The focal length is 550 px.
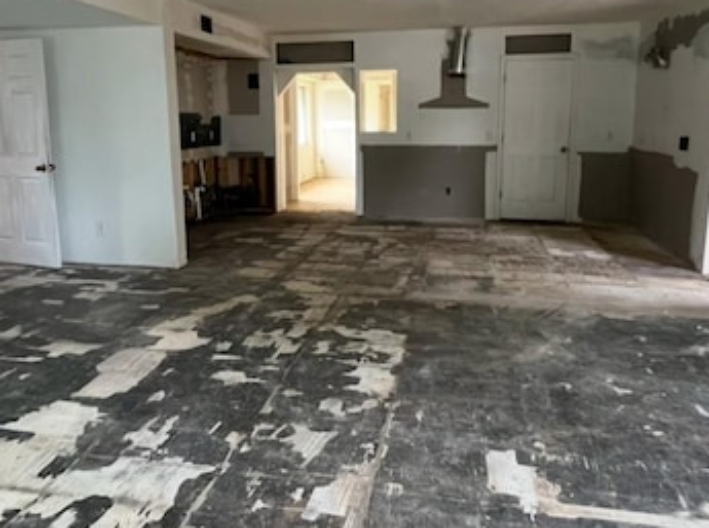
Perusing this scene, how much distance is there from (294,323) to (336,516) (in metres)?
1.81

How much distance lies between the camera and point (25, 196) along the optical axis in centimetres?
504

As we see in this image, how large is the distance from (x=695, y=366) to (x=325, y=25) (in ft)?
17.6

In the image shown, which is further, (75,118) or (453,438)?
(75,118)

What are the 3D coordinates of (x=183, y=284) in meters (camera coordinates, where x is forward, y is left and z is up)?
(4.59, 1.40, -0.14)

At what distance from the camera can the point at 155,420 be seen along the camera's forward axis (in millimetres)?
2610

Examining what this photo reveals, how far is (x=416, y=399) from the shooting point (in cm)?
276

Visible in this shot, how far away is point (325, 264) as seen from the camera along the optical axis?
517cm

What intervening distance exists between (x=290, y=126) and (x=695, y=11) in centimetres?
539

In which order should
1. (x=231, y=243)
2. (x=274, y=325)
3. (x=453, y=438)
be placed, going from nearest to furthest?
1. (x=453, y=438)
2. (x=274, y=325)
3. (x=231, y=243)

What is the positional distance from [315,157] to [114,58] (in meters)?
6.95

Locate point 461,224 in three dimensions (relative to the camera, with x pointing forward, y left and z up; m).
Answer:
(6.99, -1.36, 0.54)

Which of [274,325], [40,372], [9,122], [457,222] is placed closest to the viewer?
[40,372]

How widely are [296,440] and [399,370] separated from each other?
31.5 inches

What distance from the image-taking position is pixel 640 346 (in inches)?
131

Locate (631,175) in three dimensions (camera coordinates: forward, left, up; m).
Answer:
(6.70, -3.43, 1.13)

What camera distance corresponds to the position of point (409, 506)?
2.05 m

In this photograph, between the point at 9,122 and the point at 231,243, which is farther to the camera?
the point at 231,243

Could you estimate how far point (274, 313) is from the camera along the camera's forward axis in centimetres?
391

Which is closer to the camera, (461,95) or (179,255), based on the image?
(179,255)

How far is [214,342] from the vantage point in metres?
3.44

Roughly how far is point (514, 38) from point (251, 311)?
16.4ft

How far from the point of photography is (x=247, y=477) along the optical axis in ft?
7.27
